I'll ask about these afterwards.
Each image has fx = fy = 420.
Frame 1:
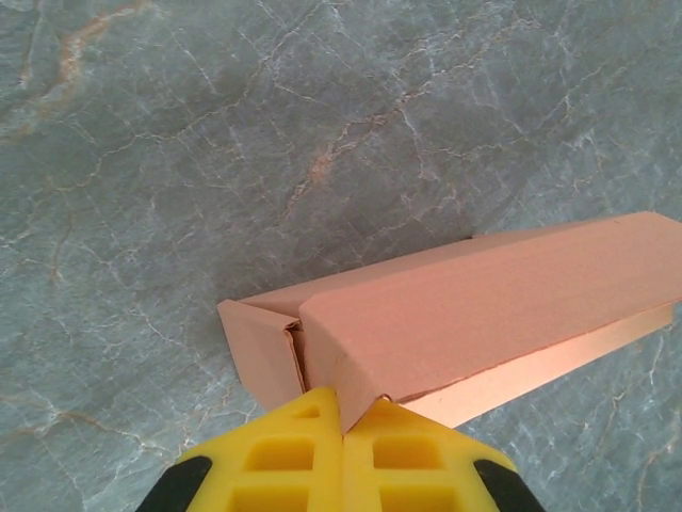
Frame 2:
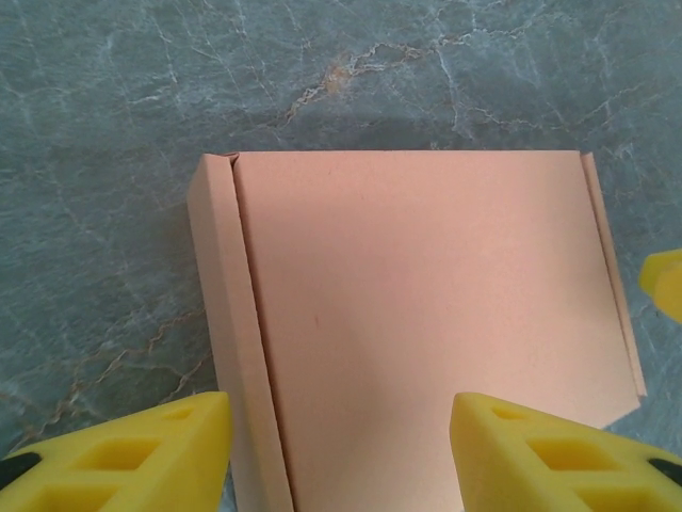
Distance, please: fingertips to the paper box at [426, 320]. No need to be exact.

4 cm

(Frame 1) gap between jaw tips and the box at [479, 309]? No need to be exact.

5 cm

